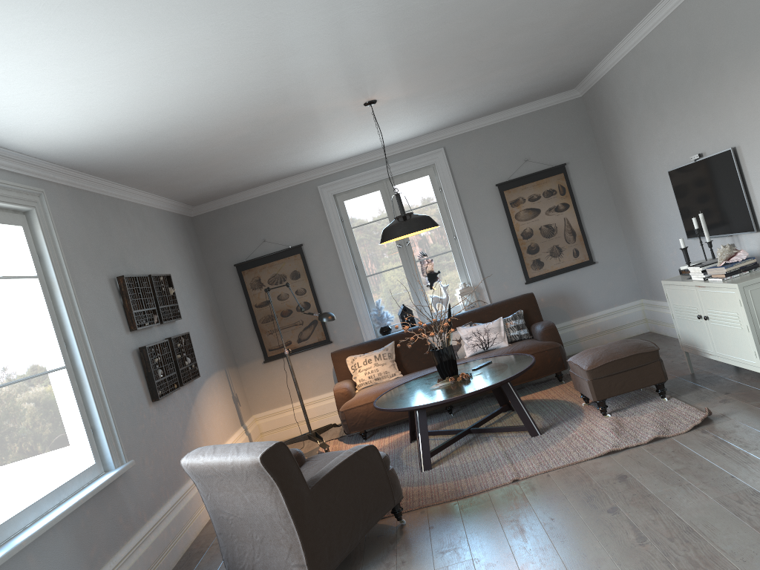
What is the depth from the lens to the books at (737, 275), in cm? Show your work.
Edge pixels: (707, 280), (759, 270)
Actual size across the line of sight ≈ 35.0 cm
Apparent size = √((759 - 707)² + (280 - 270)²) = 53 px
Focal length ≈ 660 px
Distance from the camera = focal length × actual size / apparent size = 660 × 35.0 / 53 = 435.8 cm
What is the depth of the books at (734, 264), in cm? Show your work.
Edge pixels: (707, 272), (756, 260)
Actual size across the line of sight ≈ 33.2 cm
Apparent size = √((756 - 707)² + (272 - 260)²) = 50 px
Distance from the camera = focal length × actual size / apparent size = 660 × 33.2 / 50 = 438.2 cm
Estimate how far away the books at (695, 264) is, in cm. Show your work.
Edge pixels: (679, 268), (716, 262)
Actual size across the line of sight ≈ 28.5 cm
Apparent size = √((716 - 679)² + (268 - 262)²) = 37 px
Distance from the camera = focal length × actual size / apparent size = 660 × 28.5 / 37 = 508.4 cm
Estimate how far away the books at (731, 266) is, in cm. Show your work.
Edge pixels: (707, 273), (756, 260)
Actual size across the line of sight ≈ 33.3 cm
Apparent size = √((756 - 707)² + (273 - 260)²) = 51 px
Distance from the camera = focal length × actual size / apparent size = 660 × 33.3 / 51 = 430.9 cm
